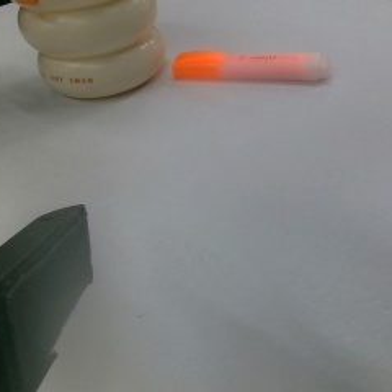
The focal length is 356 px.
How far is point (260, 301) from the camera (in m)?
0.144
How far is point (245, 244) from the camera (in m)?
0.165
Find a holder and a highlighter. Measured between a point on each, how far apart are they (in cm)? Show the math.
Holder: pixel (95, 44), depth ≈ 24.1 cm
Highlighter: pixel (250, 66), depth ≈ 26.5 cm
Difference across the image ≈ 10.8 cm
Depth difference = 26.5 − 24.1 = 2.4 cm
Straight-line distance = √(difference across the image² + depth difference²) = √(10.8² + 2.4²) = 11.1 cm
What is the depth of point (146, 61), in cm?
27.0
